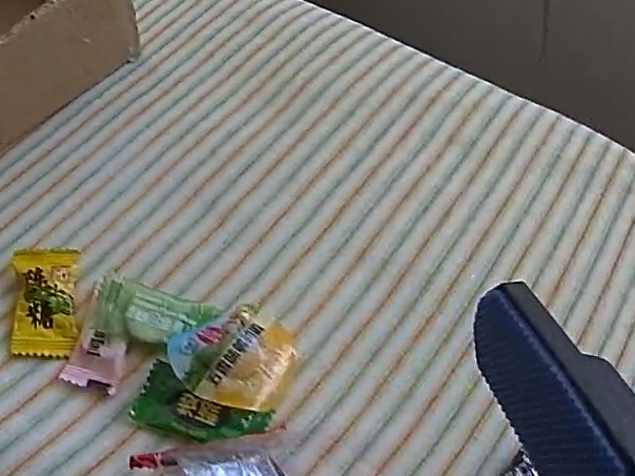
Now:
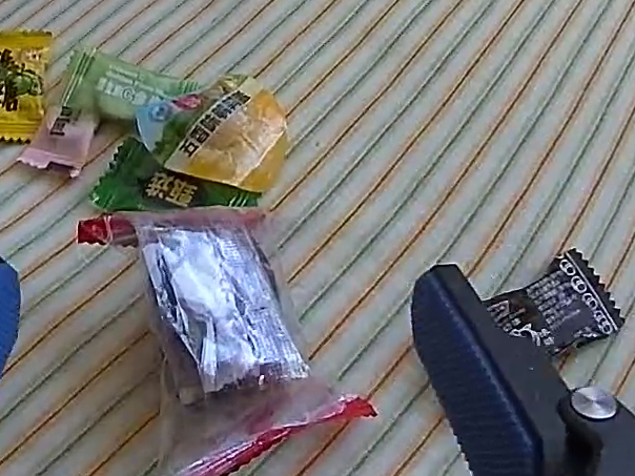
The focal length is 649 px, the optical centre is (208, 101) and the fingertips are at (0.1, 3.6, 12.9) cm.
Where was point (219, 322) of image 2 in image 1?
out of view
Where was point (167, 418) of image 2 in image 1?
out of view
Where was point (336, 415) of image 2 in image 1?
out of view
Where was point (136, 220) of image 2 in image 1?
[181, 461]
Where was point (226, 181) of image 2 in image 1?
[247, 407]
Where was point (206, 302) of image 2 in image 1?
out of view
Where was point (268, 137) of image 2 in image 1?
[281, 364]
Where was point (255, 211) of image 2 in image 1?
[271, 430]
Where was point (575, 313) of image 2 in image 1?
out of view
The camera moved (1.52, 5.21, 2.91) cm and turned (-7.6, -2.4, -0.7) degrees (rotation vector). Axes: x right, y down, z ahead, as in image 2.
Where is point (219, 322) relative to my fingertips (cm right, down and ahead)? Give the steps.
Same point in image 1: out of view, so can't triangulate
Estimated depth: about 13.0 cm
Right of the camera: about 0.2 cm
Down from the camera: about 4.6 cm
From the fingertips = (right, down, depth) - fingertips = (0.2, 4.6, 13.0) - (0.1, 3.6, 12.9) = (0.1, 1.0, 0.1) cm
Would closing now pinch that exact spot? yes
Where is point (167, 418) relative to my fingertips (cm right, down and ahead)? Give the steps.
Same point in image 1: out of view, so can't triangulate
Estimated depth: about 13.0 cm
Right of the camera: about -0.9 cm
Down from the camera: about 7.0 cm
From the fingertips = (right, down, depth) - fingertips = (-0.9, 7.0, 13.0) - (0.1, 3.6, 12.9) = (-1.0, 3.4, 0.1) cm
Would closing now pinch that exact spot? no
